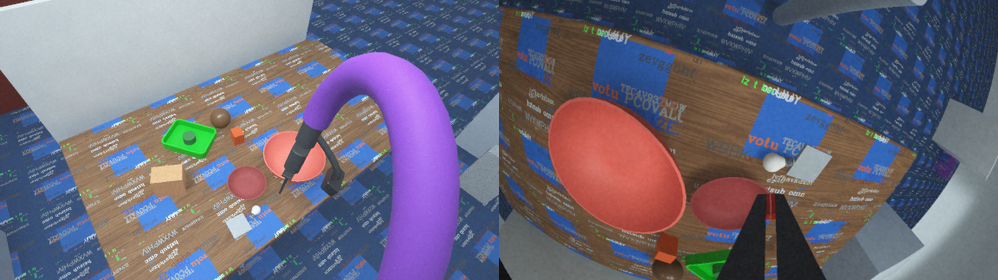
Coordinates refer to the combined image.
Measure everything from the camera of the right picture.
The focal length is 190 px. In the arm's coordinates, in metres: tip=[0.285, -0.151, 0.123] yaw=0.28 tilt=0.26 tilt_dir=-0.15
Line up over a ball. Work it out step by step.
Ball: at (668, 271)
Where the gripper would land: (747, 126)
Gap right in the picture ≈ -0.180 m
Gap up in the picture ≈ -0.258 m
Picture right, in the arm's axes = (cos(yaw), sin(yaw)) = (cos(0.28), sin(0.28)) = (0.961, 0.276)
Picture up, in the arm's axes = (-sin(yaw), cos(yaw)) = (-0.276, 0.961)
Move = gap right × picture right + gap up × picture up = -0.180 × (0.961, 0.276) + (-0.258) × (-0.276, 0.961) = (-0.102, -0.298) m
Goal = tip + move = (0.285, -0.151) + (-0.102, -0.298) = (0.183, -0.449) m
Distance to move = √((-0.102)² + (-0.298)²) = 0.315 m
Lined up already (within 0.02 m)? 0.315 ≥ 0.02, so no
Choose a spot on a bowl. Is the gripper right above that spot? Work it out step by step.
Bowl: at (725, 202)
Where the gripper would land: (747, 126)
Gap right in the picture ≈ -0.039 m
Gap up in the picture ≈ -0.111 m
Picture right, in the arm's axes = (cos(yaw), sin(yaw)) = (cos(0.28), sin(0.28)) = (0.961, 0.276)
Picture up, in the arm's axes = (-sin(yaw), cos(yaw)) = (-0.276, 0.961)
Move = gap right × picture right + gap up × picture up = -0.039 × (0.961, 0.276) + (-0.111) × (-0.276, 0.961) = (-0.007, -0.117) m
Goal = tip + move = (0.285, -0.151) + (-0.007, -0.117) = (0.278, -0.268) m
Distance to move = √((-0.007)² + (-0.117)²) = 0.117 m
Lined up (within 0.02 m)? 0.117 ≥ 0.02, so no
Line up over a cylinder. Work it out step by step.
Cylinder: at (717, 269)
Where the gripper would land: (747, 126)
Gap right in the picture ≈ -0.094 m
Gap up in the picture ≈ -0.316 m
Picture right, in the arm's axes = (cos(yaw), sin(yaw)) = (cos(0.28), sin(0.28)) = (0.961, 0.276)
Picture up, in the arm's axes = (-sin(yaw), cos(yaw)) = (-0.276, 0.961)
Move = gap right × picture right + gap up × picture up = -0.094 × (0.961, 0.276) + (-0.316) × (-0.276, 0.961) = (-0.003, -0.330) m
Goal = tip + move = (0.285, -0.151) + (-0.003, -0.330) = (0.282, -0.481) m
Distance to move = √((-0.003)² + (-0.330)²) = 0.330 m
Lined up already (within 0.02 m)? 0.330 ≥ 0.02, so no
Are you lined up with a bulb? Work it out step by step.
Bulb: at (777, 162)
Where the gripper would land: (747, 126)
Gap right in the picture ≈ 0.028 m
Gap up in the picture ≈ -0.039 m
Picture right, in the arm's axes = (cos(yaw), sin(yaw)) = (cos(0.28), sin(0.28)) = (0.961, 0.276)
Picture up, in the arm's axes = (-sin(yaw), cos(yaw)) = (-0.276, 0.961)
Move = gap right × picture right + gap up × picture up = 0.028 × (0.961, 0.276) + (-0.039) × (-0.276, 0.961) = (0.038, -0.030) m
Goal = tip + move = (0.285, -0.151) + (0.038, -0.030) = (0.323, -0.181) m
Distance to move = √(0.038² + (-0.030)²) = 0.048 m
Lined up (within 0.02 m)? 0.048 ≥ 0.02, so no
